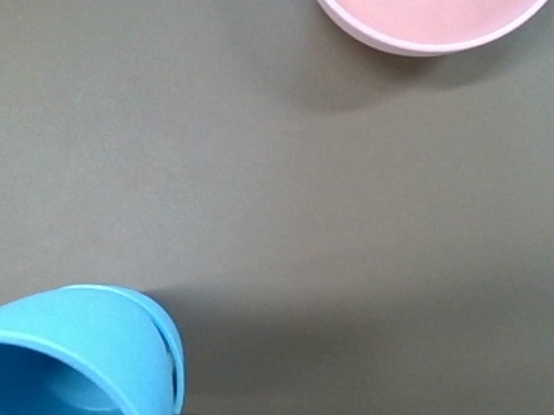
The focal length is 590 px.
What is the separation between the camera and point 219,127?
342 millimetres

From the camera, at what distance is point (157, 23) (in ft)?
1.125

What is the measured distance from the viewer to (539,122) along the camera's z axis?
0.357 meters

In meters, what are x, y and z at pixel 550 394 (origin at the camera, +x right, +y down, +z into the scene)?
(0.154, 0.107, 0.349)

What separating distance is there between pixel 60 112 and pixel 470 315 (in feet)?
0.865

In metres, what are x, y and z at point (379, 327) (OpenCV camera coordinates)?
(0.058, 0.069, 0.343)

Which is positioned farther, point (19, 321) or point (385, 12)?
point (385, 12)

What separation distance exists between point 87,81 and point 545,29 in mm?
264

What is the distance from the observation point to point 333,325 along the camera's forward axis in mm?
341

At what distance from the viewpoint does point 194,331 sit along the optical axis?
1.099 feet

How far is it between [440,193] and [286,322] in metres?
0.115

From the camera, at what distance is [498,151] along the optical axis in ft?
1.161

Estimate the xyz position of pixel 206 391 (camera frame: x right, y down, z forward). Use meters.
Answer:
(-0.041, 0.106, 0.334)

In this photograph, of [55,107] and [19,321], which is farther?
[55,107]

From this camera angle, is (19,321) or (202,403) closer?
(19,321)

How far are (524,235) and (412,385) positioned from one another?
10.6 centimetres

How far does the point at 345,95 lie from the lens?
1.144 feet

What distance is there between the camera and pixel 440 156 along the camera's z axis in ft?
1.152

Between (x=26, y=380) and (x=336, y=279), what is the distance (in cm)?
18.5

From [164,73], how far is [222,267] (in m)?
0.117

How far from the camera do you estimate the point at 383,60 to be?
35.1 centimetres
